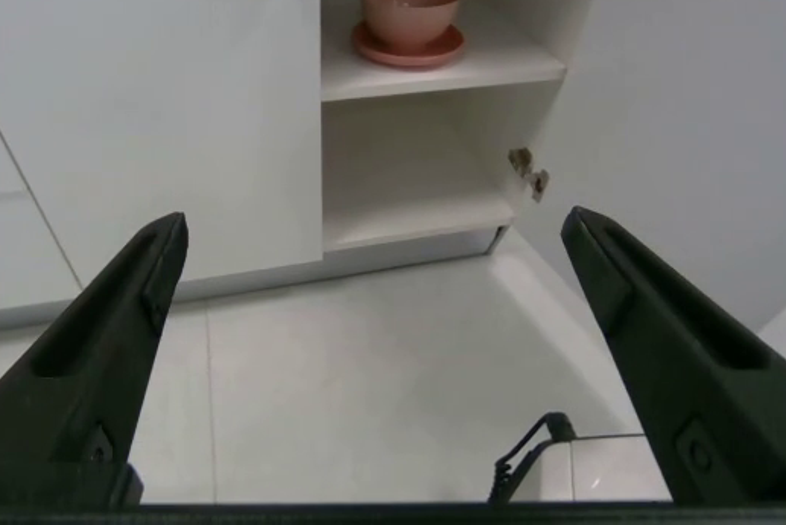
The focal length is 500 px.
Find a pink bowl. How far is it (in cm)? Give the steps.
Position in the image: (397, 25)
Edge pixels: (365, 16), (453, 16)
Span in the image = 453 - 365 = 88 px
Actual span ~ 11.7 cm
Distance from the camera = focal length * actual span / span in the image = 500 * 11.7 / 88 = 66.5 cm
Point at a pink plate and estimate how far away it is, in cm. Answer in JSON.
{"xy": [441, 50], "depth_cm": 66.2}
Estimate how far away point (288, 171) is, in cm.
66.6
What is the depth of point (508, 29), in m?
0.747
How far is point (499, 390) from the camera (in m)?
0.746
